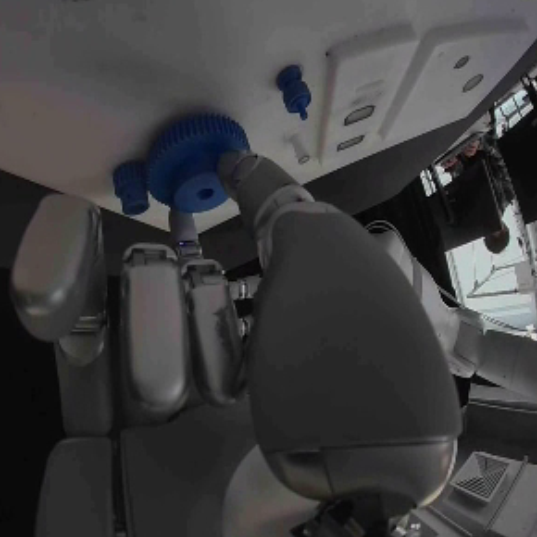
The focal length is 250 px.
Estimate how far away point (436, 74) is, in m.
0.128
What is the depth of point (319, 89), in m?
0.129
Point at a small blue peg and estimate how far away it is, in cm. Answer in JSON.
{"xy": [293, 87], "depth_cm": 10.9}
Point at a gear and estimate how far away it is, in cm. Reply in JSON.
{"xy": [195, 163], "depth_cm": 12.5}
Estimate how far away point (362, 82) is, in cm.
12.1
